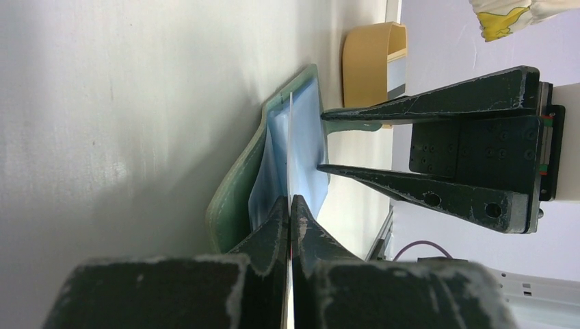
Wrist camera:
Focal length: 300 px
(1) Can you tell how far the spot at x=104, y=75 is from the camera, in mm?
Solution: 83 millimetres
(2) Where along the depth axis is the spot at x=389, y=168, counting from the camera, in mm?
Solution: 672 millimetres
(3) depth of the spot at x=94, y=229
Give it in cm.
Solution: 8.3 centimetres
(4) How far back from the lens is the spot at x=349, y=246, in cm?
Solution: 36.4 centimetres
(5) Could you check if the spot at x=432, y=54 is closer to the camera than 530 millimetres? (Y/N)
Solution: N
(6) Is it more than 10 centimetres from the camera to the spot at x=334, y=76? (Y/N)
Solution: Y
